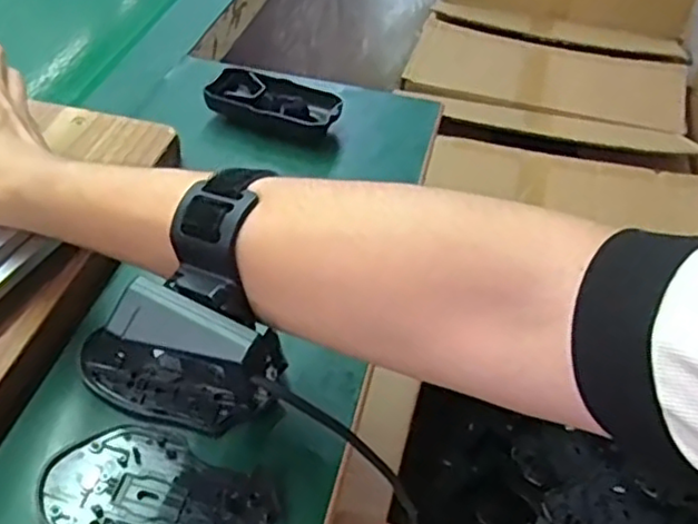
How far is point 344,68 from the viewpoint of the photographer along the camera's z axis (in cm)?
143.7

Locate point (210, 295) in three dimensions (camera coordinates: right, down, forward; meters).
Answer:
(-0.061, 0.015, 0.316)

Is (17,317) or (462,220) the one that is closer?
(462,220)

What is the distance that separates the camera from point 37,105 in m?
0.548

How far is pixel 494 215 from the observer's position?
273mm

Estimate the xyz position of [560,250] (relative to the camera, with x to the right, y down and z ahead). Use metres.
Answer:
(0.075, -0.004, 0.262)

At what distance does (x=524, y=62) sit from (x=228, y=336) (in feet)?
4.061

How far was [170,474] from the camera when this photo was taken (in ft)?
1.207

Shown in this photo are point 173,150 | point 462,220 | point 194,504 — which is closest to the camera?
point 462,220

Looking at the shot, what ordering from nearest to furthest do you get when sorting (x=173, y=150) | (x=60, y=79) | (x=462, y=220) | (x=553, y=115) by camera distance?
(x=462, y=220) < (x=173, y=150) < (x=60, y=79) < (x=553, y=115)

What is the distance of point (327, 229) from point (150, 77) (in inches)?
16.92

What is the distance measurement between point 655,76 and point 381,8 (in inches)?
20.77

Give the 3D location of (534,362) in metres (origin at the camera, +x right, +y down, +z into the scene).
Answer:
(0.066, 0.036, 0.263)

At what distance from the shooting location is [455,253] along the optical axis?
0.891 ft

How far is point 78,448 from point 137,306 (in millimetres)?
108

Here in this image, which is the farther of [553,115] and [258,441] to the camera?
[553,115]

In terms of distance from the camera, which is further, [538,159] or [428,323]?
[538,159]

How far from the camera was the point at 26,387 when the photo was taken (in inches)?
15.78

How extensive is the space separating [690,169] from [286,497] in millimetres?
999

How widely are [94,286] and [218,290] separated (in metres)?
0.174

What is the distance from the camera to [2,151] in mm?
380

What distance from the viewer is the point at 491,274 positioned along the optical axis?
0.267 meters

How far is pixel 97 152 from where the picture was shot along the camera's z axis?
1.691 feet
